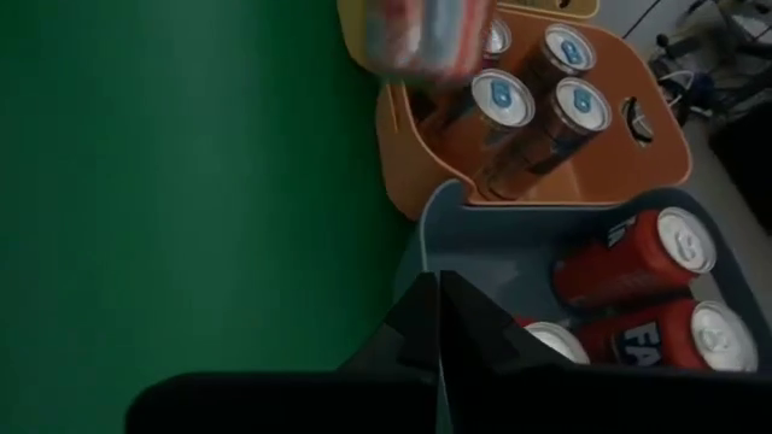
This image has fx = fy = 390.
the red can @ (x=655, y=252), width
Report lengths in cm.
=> Approx. 6.5 centimeters.
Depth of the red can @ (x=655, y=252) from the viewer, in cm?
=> Approx. 29.9 centimeters.
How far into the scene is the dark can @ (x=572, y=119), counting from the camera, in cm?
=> Approx. 30.9 centimeters.
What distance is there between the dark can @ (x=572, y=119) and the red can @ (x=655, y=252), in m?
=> Approx. 0.121 meters.
